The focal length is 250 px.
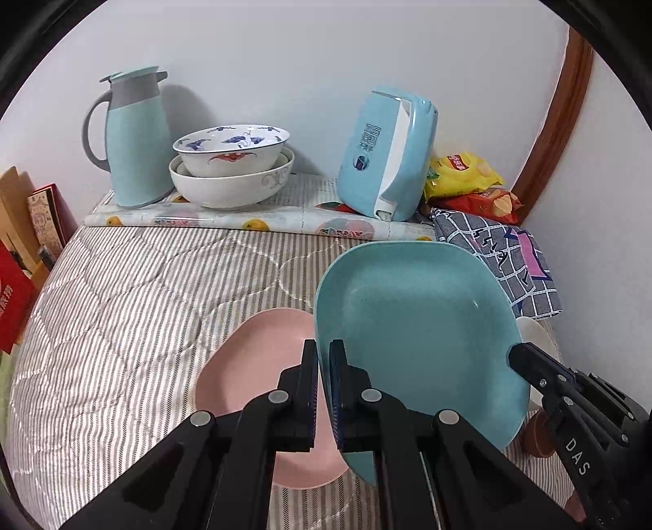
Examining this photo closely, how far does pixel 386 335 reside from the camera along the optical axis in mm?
146

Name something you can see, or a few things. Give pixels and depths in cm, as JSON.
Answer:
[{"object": "pink plate", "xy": [253, 366], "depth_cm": 21.8}, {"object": "teal thermos jug", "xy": [134, 135], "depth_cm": 24.6}, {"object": "fruit-print mat", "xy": [261, 220], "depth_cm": 32.2}, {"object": "teal square plate", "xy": [419, 326], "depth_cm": 15.1}]

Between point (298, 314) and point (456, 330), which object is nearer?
point (456, 330)

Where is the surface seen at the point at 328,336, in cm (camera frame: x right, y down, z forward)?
(0.3, 2.8, 13.1)

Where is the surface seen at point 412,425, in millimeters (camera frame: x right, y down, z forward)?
(27, 42, 62)

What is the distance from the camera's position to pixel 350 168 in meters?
0.358

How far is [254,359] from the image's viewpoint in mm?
221

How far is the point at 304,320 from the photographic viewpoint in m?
0.231

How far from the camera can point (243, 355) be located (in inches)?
8.50

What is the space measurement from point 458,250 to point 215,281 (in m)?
0.254

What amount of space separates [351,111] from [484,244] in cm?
33.0

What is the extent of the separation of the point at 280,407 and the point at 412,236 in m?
0.335

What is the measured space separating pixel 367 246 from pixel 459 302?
81mm

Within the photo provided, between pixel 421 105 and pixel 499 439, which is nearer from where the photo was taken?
pixel 499 439

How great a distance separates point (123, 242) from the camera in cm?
28.9

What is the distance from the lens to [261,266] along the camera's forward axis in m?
0.303

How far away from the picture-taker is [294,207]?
0.365 meters

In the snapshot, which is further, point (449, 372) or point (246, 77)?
point (246, 77)
